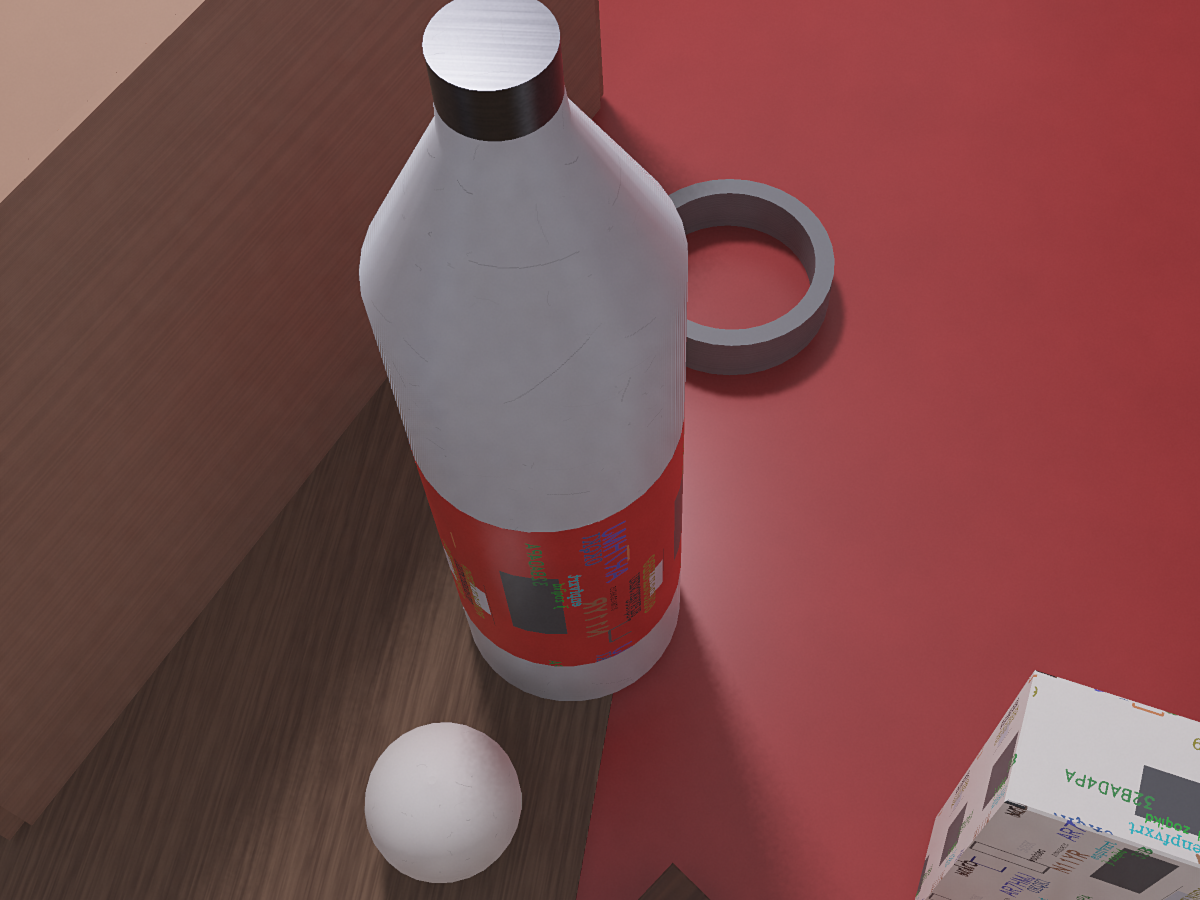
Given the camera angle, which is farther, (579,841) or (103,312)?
(579,841)

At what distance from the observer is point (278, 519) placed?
59.7cm

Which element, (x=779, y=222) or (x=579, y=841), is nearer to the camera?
(x=579, y=841)

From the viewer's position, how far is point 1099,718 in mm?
377

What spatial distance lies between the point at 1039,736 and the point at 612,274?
0.170m

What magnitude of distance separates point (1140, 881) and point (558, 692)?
232 mm

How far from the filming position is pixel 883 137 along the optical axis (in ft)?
2.262

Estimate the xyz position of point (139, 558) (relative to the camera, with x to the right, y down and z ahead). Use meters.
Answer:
(-0.172, 0.040, 0.518)

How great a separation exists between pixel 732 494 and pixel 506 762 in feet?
0.529

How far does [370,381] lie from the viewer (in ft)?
2.027

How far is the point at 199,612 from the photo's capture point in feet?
1.892

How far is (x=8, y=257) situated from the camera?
390mm

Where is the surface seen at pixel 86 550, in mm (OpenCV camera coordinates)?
(-180, 35, 486)

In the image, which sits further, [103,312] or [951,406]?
[951,406]

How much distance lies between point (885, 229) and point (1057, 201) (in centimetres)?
8.4

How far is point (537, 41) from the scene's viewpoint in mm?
301

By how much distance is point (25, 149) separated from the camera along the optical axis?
1.269ft
